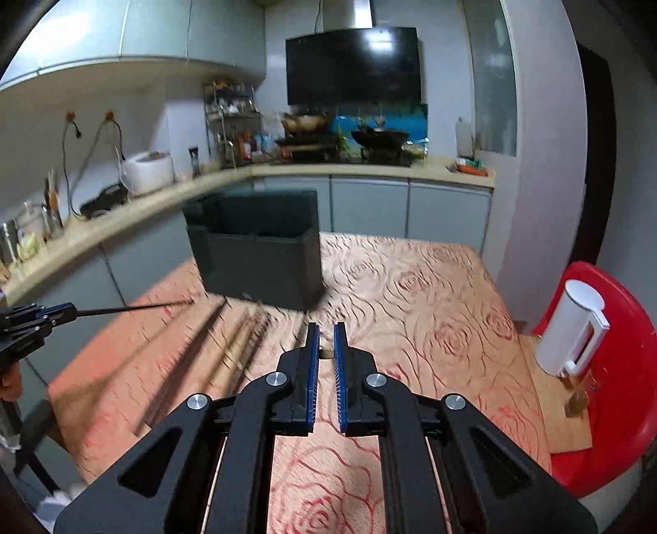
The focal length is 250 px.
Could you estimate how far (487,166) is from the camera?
966 millimetres

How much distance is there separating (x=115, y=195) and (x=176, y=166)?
1.403 feet

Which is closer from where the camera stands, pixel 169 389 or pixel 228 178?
pixel 169 389

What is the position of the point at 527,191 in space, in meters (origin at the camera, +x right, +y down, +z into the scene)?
(0.677, -0.263, 0.622)

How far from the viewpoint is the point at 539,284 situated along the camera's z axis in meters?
0.737

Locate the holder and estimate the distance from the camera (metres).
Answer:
(258, 255), 0.337 metres

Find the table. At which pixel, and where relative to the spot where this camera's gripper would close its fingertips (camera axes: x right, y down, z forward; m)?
[431,296], offset (0.167, 0.006, 0.252)

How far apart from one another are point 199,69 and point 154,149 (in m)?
0.534

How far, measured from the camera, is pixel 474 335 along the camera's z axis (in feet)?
0.969

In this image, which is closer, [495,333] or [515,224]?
[495,333]

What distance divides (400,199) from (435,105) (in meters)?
0.786

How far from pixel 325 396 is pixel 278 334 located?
0.378ft

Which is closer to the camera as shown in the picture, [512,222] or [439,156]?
[512,222]

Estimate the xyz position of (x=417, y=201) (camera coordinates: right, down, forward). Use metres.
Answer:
(0.405, -0.300, 1.044)

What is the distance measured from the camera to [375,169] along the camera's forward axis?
1.046 metres

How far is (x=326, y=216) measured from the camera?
1234 millimetres

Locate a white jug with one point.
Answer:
[570, 333]

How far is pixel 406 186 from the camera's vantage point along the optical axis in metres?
1.030

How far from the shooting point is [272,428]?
2.24 inches

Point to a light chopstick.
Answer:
[327, 352]

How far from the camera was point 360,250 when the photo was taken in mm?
538
